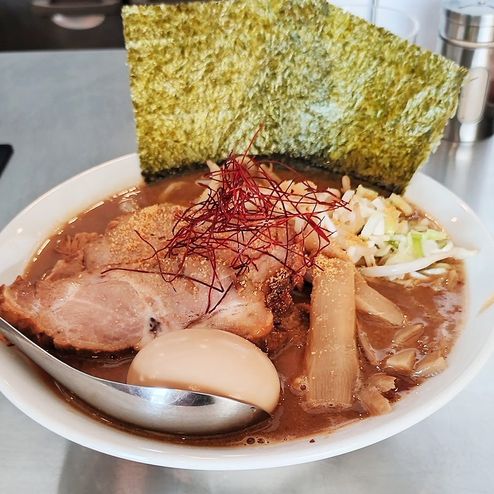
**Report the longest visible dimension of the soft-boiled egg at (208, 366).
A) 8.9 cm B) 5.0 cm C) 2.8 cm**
B

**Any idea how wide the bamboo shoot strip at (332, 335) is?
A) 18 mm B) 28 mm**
A

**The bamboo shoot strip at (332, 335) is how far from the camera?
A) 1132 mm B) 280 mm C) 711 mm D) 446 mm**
B

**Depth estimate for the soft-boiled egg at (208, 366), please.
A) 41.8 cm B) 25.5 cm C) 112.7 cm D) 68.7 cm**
B

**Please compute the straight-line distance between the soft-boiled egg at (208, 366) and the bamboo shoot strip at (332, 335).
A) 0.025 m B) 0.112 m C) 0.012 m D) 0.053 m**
D

